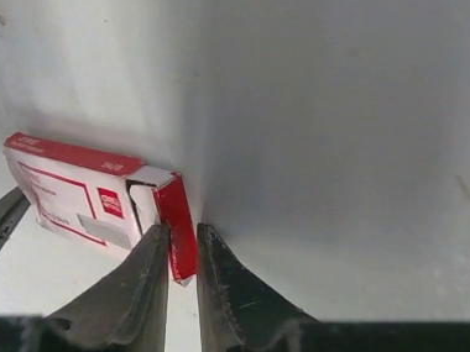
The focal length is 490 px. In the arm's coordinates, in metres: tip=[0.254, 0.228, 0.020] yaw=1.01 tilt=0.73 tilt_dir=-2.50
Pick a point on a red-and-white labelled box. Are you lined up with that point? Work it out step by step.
Red-and-white labelled box: at (99, 199)
Spot straight below the gripper: (182, 232)
Gap right in the picture ≈ -0.025 m
Gap up in the picture ≈ 0.007 m
Picture right, in the arm's axes = (cos(yaw), sin(yaw)) = (cos(1.01), sin(1.01)) = (0.532, 0.847)
Picture up, in the arm's axes = (-sin(yaw), cos(yaw)) = (-0.847, 0.532)
Move = gap right · picture right + gap up · picture up = -0.025 · (0.532, 0.847) + 0.007 · (-0.847, 0.532) = (-0.019, -0.017) m
Target = tip + move = (0.254, 0.228) + (-0.019, -0.017) = (0.235, 0.211) m
Distance to move = √((-0.019)² + (-0.017)²) = 0.025 m
Lined up (within 0.02 m)? 0.025 ≥ 0.02, so no
